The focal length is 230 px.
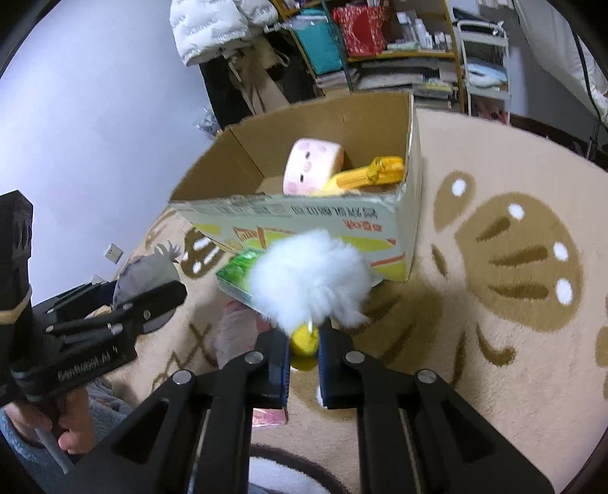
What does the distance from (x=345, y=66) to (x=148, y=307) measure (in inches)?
41.34

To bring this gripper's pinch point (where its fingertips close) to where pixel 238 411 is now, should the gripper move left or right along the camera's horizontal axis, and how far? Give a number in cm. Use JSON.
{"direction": "left", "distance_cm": 1.9}

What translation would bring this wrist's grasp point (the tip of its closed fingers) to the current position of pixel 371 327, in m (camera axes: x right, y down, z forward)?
(0.059, 0.029, 0.063)

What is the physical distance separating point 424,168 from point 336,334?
0.26 metres

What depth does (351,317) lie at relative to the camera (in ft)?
0.28

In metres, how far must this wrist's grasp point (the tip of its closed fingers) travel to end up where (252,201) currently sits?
0.09

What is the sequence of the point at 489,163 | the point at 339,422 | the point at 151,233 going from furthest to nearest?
the point at 151,233, the point at 489,163, the point at 339,422

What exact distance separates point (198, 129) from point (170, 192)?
1.311 ft

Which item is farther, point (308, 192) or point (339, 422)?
point (308, 192)

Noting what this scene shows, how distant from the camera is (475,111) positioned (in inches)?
28.53

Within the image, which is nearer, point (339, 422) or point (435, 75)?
point (339, 422)

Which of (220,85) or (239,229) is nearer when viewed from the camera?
(239,229)

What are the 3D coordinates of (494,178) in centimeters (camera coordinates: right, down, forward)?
(23.6, -9.1, 20.6)

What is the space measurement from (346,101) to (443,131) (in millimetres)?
199

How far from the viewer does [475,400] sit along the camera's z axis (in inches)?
4.59

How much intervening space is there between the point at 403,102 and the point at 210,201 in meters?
0.20

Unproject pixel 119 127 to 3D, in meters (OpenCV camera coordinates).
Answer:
(-0.941, -0.642, 0.793)

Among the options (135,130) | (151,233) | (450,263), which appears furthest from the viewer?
(135,130)

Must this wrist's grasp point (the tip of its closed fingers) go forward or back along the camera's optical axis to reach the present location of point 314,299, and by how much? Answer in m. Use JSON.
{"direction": "back", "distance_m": 0.042}

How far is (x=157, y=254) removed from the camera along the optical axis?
144mm

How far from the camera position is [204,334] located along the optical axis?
0.26 meters

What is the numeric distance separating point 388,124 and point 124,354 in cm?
28.4

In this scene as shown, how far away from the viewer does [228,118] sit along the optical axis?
1023 millimetres

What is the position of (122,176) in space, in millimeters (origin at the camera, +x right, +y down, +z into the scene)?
(-945, -398, 911)

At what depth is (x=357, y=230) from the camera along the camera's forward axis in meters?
0.15

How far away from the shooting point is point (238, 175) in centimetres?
32.2

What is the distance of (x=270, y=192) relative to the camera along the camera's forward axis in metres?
0.34
